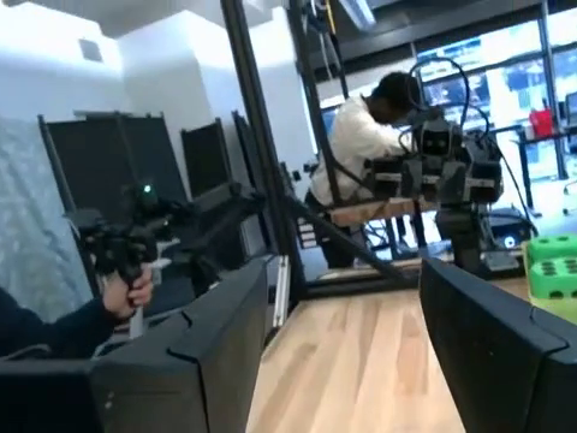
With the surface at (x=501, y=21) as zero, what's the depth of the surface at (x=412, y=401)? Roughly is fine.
-11 feet
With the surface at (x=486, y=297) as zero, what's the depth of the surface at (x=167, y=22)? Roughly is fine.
13 feet
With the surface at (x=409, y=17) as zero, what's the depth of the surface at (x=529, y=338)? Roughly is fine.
-13 feet
